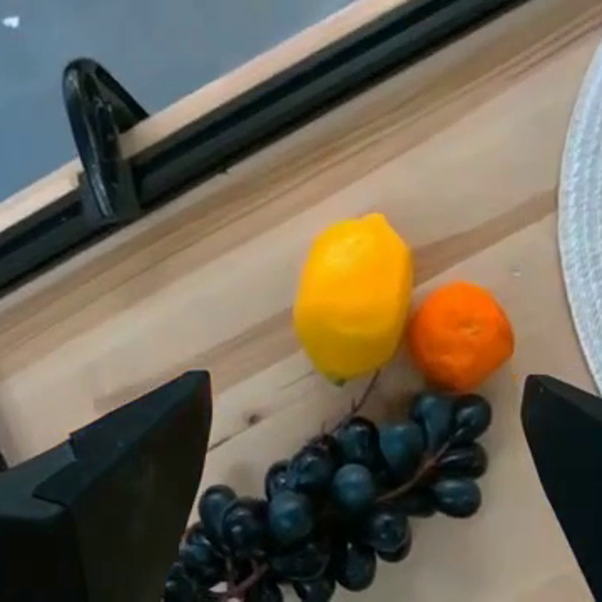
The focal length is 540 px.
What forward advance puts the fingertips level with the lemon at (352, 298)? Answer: Approx. 0.097m.
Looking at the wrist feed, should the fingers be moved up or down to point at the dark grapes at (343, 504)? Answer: Down.
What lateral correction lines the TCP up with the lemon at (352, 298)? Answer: 0.002m to the left.
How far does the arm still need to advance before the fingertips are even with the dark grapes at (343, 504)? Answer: Approx. 0.064m.
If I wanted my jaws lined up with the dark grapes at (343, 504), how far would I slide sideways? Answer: 0.005m to the left.
